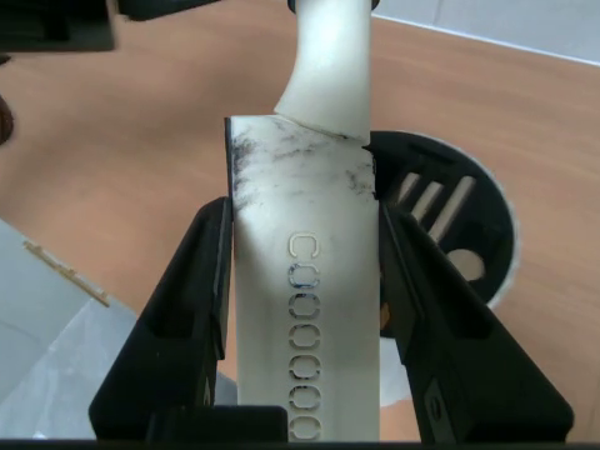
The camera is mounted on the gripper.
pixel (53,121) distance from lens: 68 centimeters
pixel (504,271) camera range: 24 centimeters
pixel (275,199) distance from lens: 13 centimeters
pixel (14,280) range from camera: 100 centimeters
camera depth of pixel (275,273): 13 centimeters
